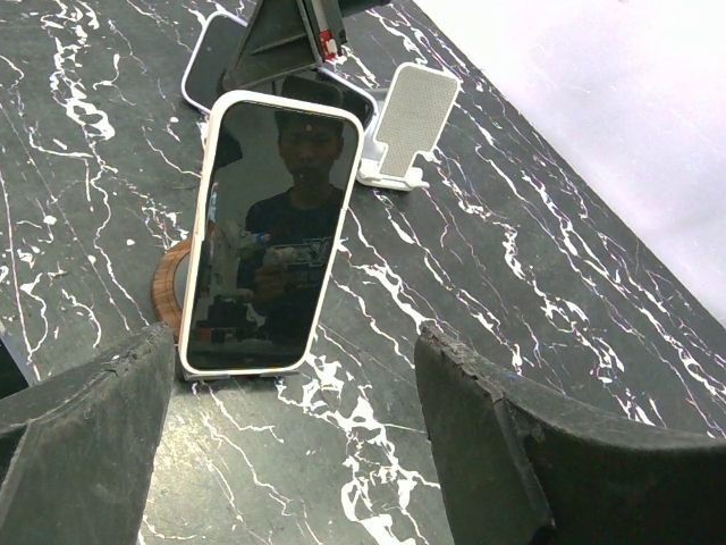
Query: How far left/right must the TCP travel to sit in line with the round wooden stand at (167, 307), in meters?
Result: 0.078 m to the left
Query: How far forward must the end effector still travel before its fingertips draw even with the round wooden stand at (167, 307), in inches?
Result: 3.6 in
